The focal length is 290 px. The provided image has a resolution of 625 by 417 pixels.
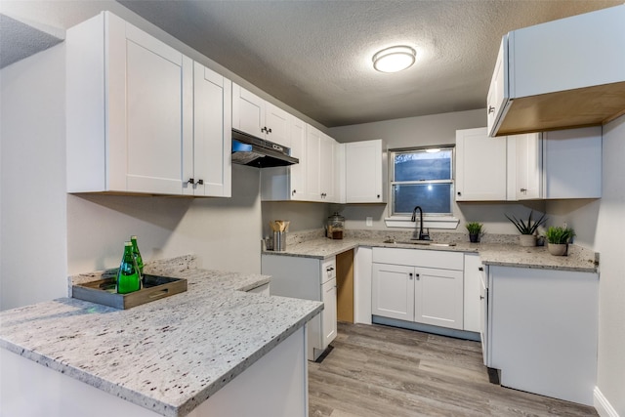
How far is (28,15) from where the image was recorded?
51.1 inches

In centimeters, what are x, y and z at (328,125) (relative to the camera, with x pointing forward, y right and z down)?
(412, 23, -117)

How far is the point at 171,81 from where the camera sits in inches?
58.7

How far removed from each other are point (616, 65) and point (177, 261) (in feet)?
8.16

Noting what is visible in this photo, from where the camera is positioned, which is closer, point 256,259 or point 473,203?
point 256,259

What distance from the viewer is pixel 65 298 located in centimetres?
135

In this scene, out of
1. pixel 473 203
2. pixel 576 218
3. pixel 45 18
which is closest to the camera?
pixel 45 18

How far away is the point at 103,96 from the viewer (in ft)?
4.02

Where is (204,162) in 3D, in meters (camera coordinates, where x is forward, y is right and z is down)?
(1.69, -0.63, -0.27)

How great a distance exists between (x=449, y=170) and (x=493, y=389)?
2378 mm

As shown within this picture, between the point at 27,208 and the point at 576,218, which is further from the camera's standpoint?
the point at 576,218

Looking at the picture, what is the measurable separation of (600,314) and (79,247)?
3003mm

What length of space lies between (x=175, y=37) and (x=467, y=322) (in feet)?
11.2

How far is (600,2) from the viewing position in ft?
5.16

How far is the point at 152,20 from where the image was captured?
5.79 ft

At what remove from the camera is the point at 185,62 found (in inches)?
61.8

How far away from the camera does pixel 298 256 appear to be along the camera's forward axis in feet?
8.43

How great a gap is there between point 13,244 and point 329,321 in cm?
222

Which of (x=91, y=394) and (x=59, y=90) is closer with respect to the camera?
(x=91, y=394)

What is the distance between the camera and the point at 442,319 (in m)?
2.92

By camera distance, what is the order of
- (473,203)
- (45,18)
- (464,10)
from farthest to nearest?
(473,203) → (464,10) → (45,18)

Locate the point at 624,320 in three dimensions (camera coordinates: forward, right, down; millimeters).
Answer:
(1568, 1678, 604)

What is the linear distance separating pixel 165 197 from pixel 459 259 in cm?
263
